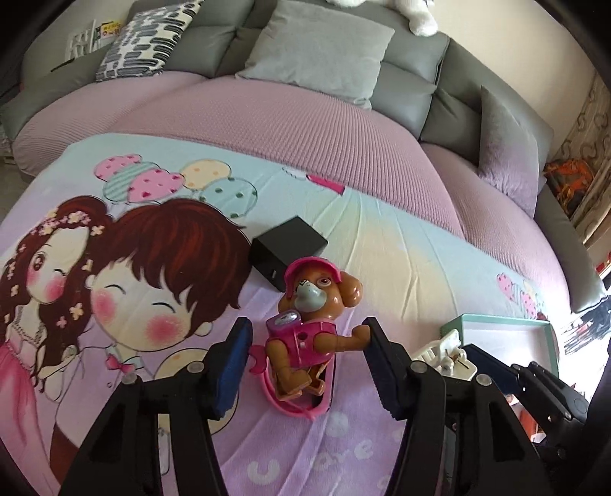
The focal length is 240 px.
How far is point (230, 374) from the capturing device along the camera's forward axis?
0.082m

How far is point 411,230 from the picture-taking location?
10.81 inches

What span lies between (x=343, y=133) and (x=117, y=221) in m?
0.396

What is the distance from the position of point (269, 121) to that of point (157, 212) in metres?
0.279

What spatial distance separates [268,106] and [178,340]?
1.488ft

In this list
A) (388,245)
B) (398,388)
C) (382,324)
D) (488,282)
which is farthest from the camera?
(488,282)

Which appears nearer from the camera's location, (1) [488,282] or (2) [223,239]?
(2) [223,239]

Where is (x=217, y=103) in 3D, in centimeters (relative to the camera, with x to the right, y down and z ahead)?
(-17.5, -32.1, 37.1)

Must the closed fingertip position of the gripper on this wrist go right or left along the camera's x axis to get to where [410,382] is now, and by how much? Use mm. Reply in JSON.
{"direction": "right", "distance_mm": 39}

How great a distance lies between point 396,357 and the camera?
8.3 centimetres

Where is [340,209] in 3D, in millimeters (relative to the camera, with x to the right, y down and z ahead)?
(40, -60, 255)

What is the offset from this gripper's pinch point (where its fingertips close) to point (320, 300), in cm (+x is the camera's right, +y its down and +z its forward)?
(0.8, -1.6, -1.4)

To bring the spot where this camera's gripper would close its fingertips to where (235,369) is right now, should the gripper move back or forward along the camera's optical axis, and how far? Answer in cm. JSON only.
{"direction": "back", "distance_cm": 4.3}

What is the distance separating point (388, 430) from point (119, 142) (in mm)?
477

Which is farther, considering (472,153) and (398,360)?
(472,153)

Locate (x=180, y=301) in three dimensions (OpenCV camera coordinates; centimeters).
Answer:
(-9.0, 2.8, 15.1)

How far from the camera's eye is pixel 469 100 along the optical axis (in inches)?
22.77

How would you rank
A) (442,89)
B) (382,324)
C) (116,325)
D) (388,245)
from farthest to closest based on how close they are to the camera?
(442,89), (388,245), (382,324), (116,325)

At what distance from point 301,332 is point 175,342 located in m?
0.094

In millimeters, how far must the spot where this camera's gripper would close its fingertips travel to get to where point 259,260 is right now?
68

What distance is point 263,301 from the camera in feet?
0.562

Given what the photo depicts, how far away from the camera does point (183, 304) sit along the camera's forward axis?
0.495ft

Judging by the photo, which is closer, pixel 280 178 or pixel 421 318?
pixel 421 318

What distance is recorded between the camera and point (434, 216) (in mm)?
348

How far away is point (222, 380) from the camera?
73mm

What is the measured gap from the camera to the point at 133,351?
12.3 cm

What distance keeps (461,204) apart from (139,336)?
2.005 ft
